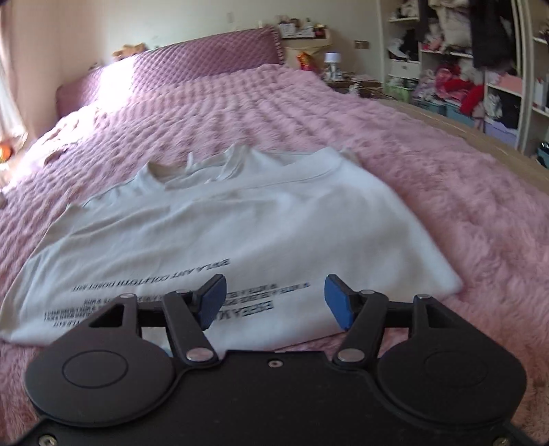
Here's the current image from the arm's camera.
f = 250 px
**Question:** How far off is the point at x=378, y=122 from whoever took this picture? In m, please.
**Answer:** 0.490

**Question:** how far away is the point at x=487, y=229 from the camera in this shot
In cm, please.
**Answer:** 18.8

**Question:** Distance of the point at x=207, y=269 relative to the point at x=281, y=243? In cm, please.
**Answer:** 7.1

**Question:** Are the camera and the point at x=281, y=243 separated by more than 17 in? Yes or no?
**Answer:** No.

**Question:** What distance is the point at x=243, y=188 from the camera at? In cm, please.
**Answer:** 32.6

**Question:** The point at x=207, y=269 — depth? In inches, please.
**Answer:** 8.5

